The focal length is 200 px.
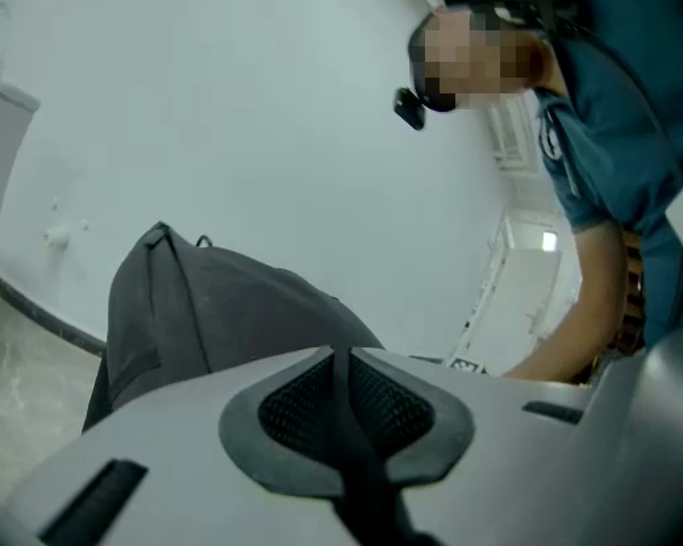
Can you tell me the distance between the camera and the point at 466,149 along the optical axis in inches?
50.41

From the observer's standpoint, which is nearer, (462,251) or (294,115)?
(294,115)

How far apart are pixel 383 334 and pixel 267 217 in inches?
38.62

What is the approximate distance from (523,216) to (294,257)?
329.1 centimetres

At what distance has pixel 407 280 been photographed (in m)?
1.228

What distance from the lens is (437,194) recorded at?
119.1 cm

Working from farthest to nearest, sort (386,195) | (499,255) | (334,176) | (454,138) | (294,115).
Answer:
(499,255), (454,138), (386,195), (334,176), (294,115)

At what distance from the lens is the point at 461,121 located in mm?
1173

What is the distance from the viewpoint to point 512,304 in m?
2.347

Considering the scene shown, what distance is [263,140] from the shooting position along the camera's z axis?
1.918ft

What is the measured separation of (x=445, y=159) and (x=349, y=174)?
2.762 ft

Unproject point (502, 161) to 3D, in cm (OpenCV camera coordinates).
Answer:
(174.3, -115.9, 160.6)

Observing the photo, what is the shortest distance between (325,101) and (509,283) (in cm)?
327.6

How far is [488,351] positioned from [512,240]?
1.755 metres

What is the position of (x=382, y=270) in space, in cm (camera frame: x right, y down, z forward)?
(22.2, -1.3, 107.3)

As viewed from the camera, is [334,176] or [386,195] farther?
[386,195]

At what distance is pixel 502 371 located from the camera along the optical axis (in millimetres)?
2134

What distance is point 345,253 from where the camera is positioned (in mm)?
908

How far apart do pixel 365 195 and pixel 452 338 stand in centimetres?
189.6

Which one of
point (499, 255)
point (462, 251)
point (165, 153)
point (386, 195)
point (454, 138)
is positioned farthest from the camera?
point (499, 255)

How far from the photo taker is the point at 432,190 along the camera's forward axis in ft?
3.776

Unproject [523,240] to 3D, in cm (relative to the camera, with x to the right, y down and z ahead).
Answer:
(300.2, -47.1, 260.7)
